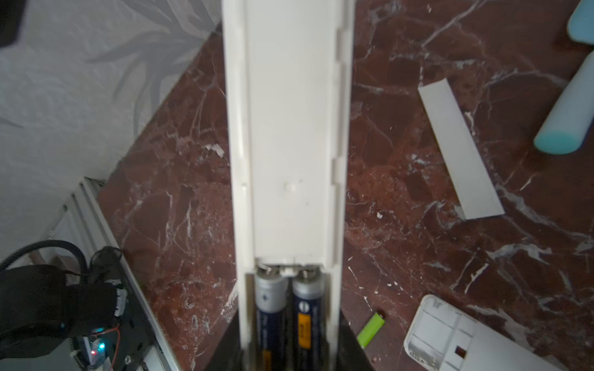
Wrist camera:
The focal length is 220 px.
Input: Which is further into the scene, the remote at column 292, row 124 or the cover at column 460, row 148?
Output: The cover is more distant.
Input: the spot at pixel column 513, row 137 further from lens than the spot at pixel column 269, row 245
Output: Yep.
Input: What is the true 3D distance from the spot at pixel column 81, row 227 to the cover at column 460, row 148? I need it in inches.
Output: Somewhere around 26.2 in.
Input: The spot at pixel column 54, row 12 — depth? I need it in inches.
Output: That's 13.7 in.
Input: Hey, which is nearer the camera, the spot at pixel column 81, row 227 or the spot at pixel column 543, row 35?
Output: It looks like the spot at pixel column 543, row 35 is nearer.
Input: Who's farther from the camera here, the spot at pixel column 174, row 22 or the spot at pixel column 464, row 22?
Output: The farther one is the spot at pixel column 174, row 22.
